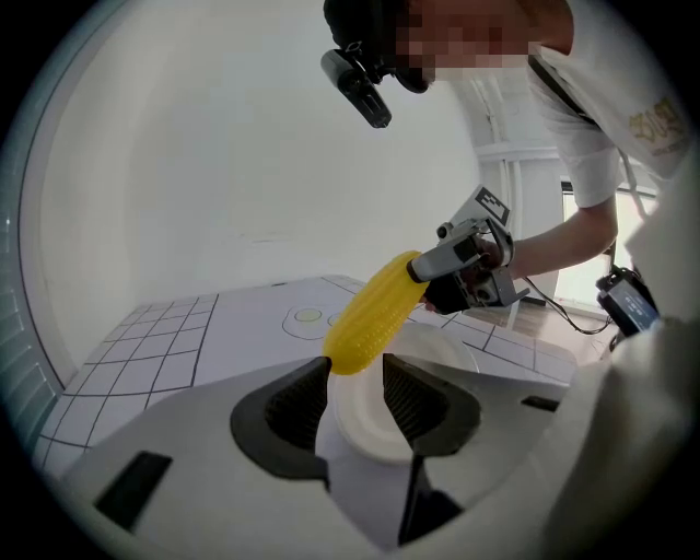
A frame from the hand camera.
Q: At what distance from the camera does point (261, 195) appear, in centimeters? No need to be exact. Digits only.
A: 38
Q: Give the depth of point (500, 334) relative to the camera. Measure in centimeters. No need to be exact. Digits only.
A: 20
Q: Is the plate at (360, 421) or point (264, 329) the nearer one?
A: plate at (360, 421)
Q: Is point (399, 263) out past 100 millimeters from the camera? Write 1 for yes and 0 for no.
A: 1
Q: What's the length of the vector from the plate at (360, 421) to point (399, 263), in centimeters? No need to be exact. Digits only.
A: 14
